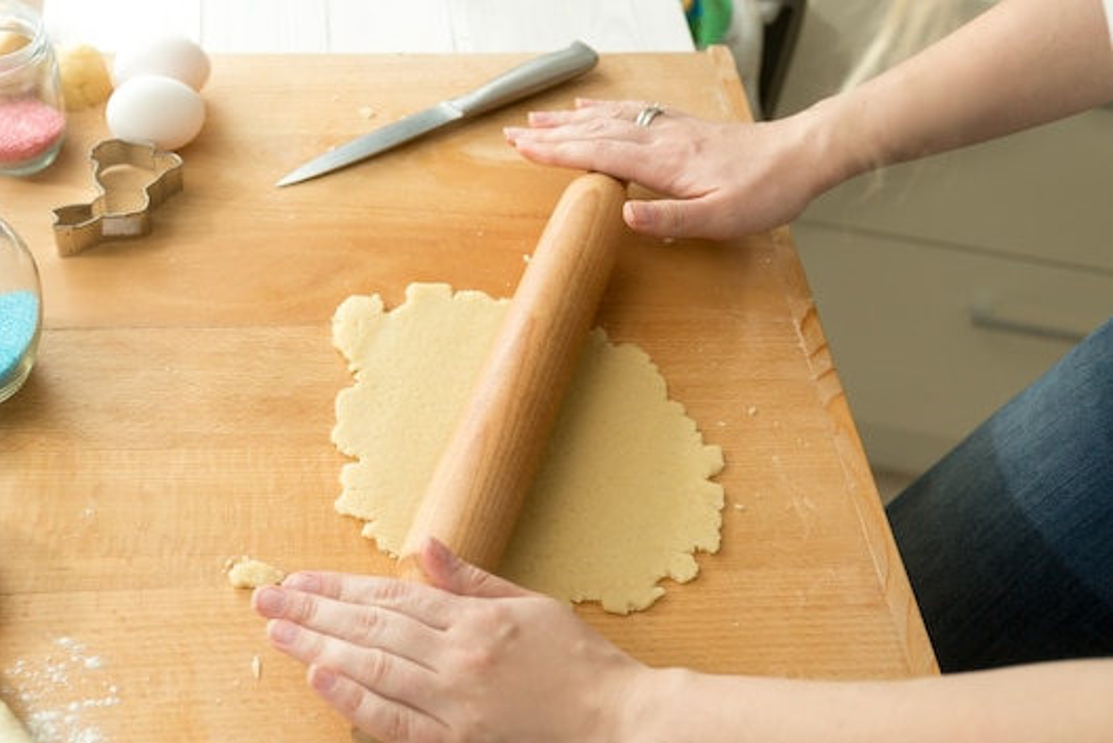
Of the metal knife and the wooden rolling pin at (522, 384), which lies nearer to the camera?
wooden rolling pin
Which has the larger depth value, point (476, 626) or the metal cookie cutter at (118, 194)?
metal cookie cutter at (118, 194)
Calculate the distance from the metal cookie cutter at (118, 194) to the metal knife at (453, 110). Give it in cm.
20.5
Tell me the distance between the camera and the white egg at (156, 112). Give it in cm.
105.3
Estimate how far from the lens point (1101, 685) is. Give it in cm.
77.4
